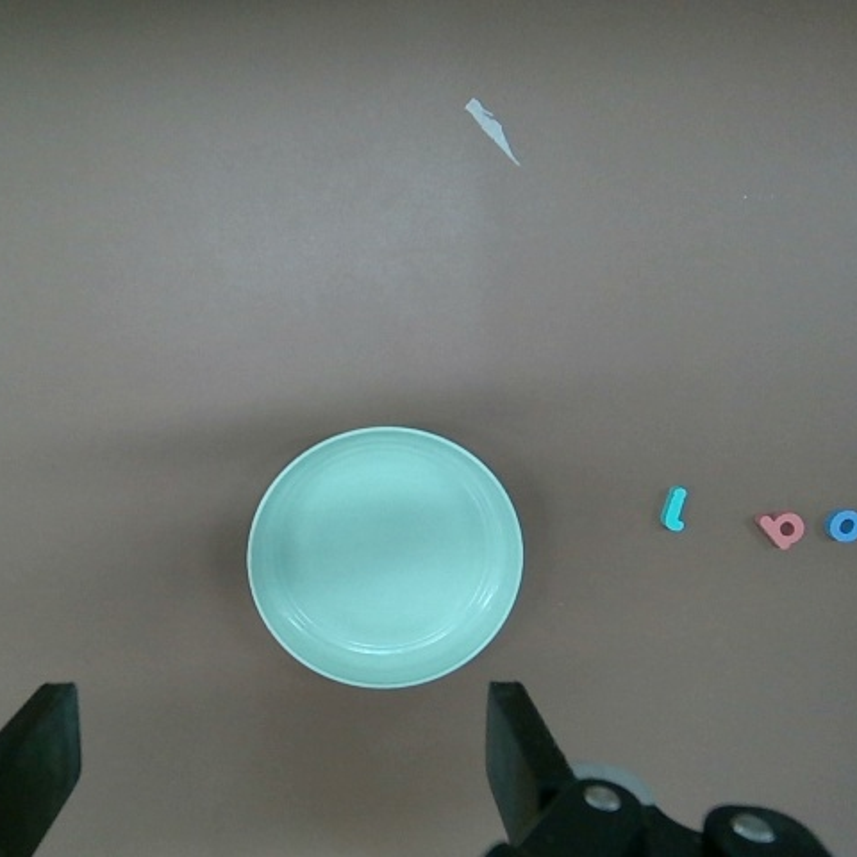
the green plate near (384, 545) fingertip range: 14.0 inches.
